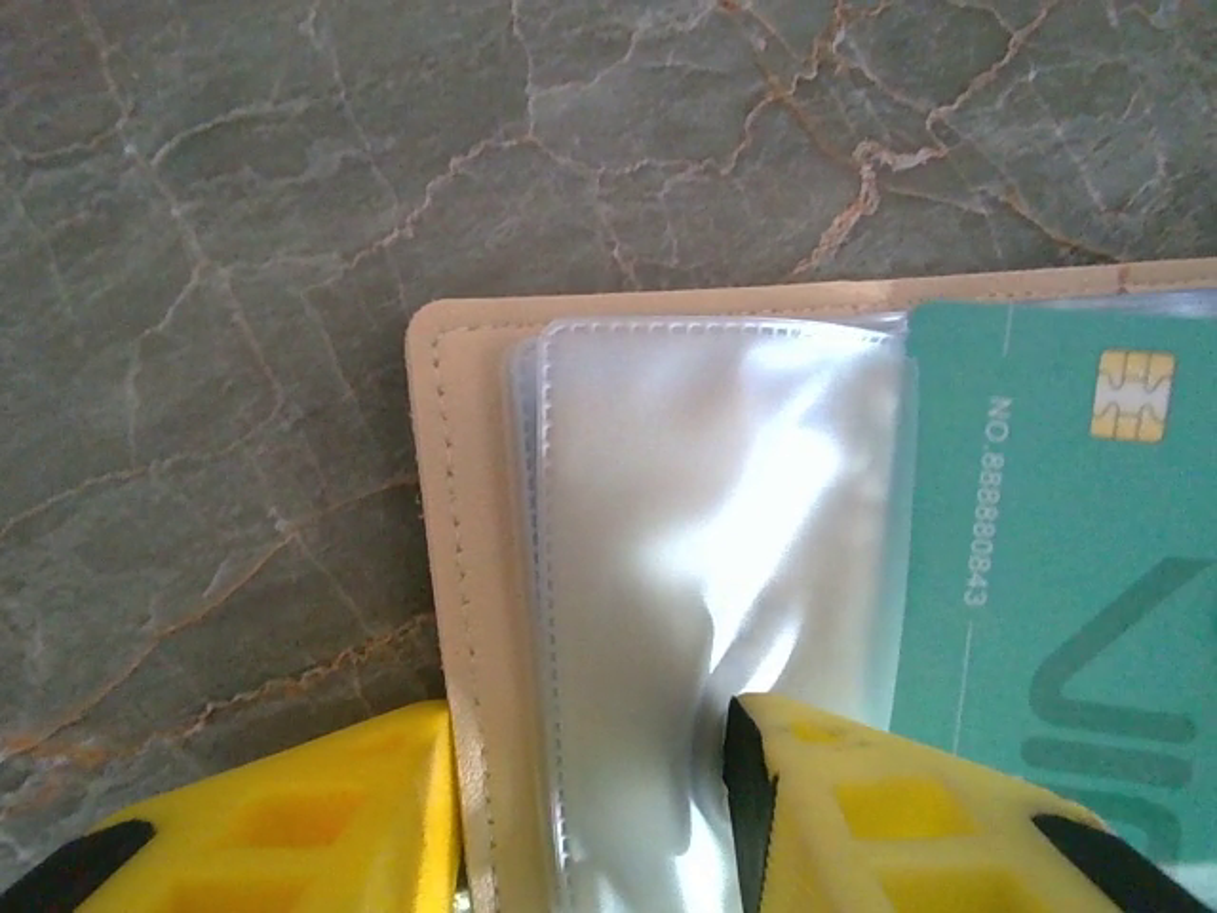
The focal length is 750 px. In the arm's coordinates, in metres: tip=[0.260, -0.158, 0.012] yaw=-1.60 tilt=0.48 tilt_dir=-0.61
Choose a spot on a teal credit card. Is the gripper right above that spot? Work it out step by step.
Teal credit card: at (1058, 647)
Spot straight below the gripper: (608, 735)
Error right in the picture ≈ 0.058 m
Error up in the picture ≈ 0.010 m
Picture right, in the arm's axes = (cos(yaw), sin(yaw)) = (cos(-1.60), sin(-1.60)) = (-0.029, -1.000)
Picture up, in the arm's axes = (-sin(yaw), cos(yaw)) = (1.000, -0.029)
Move = error right × picture right + error up × picture up = 0.058 × (-0.029, -1.000) + 0.010 × (1.000, -0.029) = (0.008, -0.058) m
Goal = tip + move = (0.260, -0.158) + (0.008, -0.058) = (0.268, -0.216) m
Distance to move = √(0.008² + (-0.058)²) = 0.059 m
Lined up (within 0.02 m)? 0.059 ≥ 0.02, so no
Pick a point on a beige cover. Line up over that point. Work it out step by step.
Beige cover: at (459, 341)
Spot straight below the gripper: (608, 735)
Error right in the picture ≈ -0.017 m
Error up in the picture ≈ 0.050 m
Picture right, in the arm's axes = (cos(yaw), sin(yaw)) = (cos(-1.60), sin(-1.60)) = (-0.029, -1.000)
Picture up, in the arm's axes = (-sin(yaw), cos(yaw)) = (1.000, -0.029)
Move = error right × picture right + error up × picture up = -0.017 × (-0.029, -1.000) + 0.050 × (1.000, -0.029) = (0.050, 0.016) m
Goal = tip + move = (0.260, -0.158) + (0.050, 0.016) = (0.310, -0.142) m
Distance to move = √(0.050² + 0.016²) = 0.052 m
Lined up before moving (within 0.02 m)? 0.052 ≥ 0.02, so no
